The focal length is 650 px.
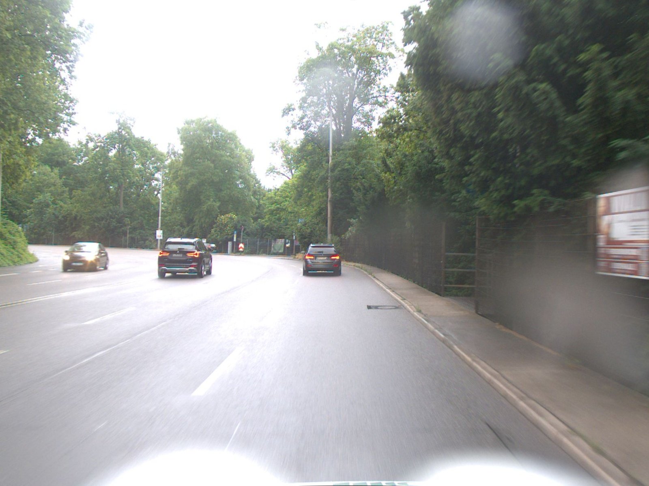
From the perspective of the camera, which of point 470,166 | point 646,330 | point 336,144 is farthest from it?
point 336,144

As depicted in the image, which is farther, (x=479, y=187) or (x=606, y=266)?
(x=479, y=187)

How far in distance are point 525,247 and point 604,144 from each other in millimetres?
2386

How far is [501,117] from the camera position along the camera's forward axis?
9284 mm

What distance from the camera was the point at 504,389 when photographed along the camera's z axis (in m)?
6.72

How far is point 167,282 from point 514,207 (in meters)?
17.3

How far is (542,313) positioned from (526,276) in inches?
89.1

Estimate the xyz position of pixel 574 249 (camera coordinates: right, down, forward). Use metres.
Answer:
(3.59, 0.08, 9.25)

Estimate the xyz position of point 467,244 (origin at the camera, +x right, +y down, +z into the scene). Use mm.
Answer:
(4103, 22, 18686)

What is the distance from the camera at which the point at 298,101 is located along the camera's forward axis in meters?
56.6

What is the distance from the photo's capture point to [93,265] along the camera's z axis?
3380cm

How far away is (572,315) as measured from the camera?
829 centimetres

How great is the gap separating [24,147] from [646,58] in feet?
179

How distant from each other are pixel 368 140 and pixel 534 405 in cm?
5066

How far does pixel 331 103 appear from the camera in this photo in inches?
2194

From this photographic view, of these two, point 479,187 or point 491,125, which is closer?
point 491,125

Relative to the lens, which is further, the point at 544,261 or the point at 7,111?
the point at 7,111

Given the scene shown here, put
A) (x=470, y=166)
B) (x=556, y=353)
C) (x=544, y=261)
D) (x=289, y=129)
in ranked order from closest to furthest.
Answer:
1. (x=556, y=353)
2. (x=544, y=261)
3. (x=470, y=166)
4. (x=289, y=129)

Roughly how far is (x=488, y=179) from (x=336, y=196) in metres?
41.1

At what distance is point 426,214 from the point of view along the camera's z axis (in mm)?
20576

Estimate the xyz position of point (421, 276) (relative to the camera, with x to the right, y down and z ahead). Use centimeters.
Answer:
(323, 104, 2160)

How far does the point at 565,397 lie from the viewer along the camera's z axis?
5947 mm

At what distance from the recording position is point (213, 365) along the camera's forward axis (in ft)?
26.8
